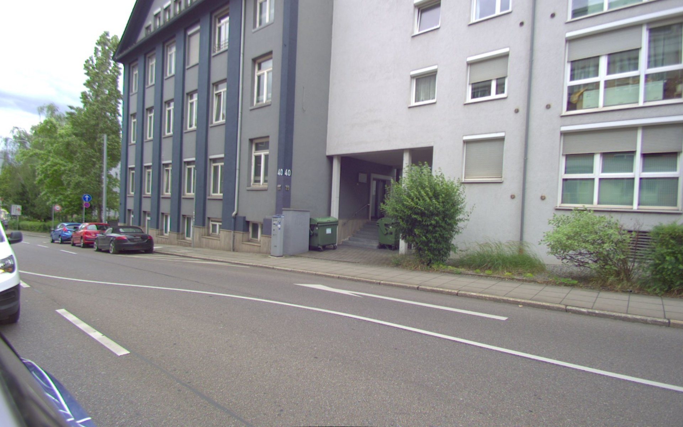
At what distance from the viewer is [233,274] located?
34.8ft

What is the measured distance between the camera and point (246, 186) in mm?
16972

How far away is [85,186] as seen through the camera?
35994mm

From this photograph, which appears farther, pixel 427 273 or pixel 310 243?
pixel 310 243

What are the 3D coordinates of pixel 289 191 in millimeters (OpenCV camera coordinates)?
(-2026, -883, 15212)

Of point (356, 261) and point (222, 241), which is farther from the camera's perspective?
point (222, 241)

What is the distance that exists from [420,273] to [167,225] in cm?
1896

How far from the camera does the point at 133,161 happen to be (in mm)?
26296

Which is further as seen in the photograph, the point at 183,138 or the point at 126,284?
the point at 183,138

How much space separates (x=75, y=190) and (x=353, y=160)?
31705 millimetres

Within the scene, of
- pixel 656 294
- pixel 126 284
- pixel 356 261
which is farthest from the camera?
pixel 356 261

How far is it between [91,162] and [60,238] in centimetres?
1304

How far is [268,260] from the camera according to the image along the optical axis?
13.8 metres

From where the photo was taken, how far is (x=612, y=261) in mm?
8033

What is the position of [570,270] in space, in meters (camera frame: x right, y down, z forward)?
(6.40, 1.54, 9.69)

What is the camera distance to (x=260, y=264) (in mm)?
12853

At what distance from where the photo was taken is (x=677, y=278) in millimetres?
7055

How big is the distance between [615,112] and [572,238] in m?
4.05

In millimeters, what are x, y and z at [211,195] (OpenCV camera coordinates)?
(-6815, -893, 19366)

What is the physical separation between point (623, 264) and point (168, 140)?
23257 mm

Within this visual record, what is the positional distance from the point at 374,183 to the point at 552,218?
1237 cm

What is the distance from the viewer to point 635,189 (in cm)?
970

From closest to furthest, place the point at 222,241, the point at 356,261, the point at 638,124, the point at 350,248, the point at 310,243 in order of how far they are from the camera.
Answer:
the point at 638,124, the point at 356,261, the point at 310,243, the point at 350,248, the point at 222,241
